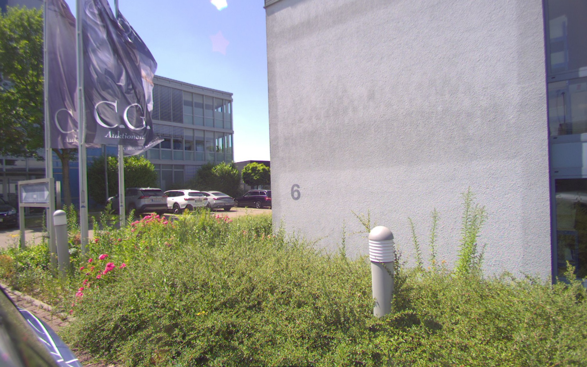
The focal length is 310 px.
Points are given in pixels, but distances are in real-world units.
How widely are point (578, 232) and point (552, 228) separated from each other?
1.46 feet

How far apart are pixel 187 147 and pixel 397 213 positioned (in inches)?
1307

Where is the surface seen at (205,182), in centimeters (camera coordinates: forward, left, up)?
(2816, 768, 3)

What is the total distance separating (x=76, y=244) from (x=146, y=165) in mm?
17978

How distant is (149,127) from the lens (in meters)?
5.79

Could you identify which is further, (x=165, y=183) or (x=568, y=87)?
(x=165, y=183)

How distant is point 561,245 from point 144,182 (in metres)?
23.7

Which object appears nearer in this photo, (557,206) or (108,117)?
(557,206)

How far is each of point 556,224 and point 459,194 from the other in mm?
1398

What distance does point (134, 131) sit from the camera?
5.83 m

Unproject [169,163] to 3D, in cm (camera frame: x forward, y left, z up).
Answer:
(2887, 1131, 177)

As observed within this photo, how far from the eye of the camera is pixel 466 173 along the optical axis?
5430mm

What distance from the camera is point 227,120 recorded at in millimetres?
33969

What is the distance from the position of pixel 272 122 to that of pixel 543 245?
6.04 m

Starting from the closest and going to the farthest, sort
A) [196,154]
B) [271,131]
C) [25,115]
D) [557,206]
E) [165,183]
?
[557,206] < [271,131] < [25,115] < [165,183] < [196,154]

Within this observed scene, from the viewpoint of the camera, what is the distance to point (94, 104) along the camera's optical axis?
5525 mm

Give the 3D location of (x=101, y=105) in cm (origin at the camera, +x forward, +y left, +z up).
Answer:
(556, 341, 137)

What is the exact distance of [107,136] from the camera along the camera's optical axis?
18.5ft

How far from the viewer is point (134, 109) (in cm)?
571

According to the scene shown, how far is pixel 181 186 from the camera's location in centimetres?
2734

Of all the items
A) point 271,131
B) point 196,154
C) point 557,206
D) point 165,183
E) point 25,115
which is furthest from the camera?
point 196,154

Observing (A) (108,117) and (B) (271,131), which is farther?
(B) (271,131)

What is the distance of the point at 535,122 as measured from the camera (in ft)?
15.9
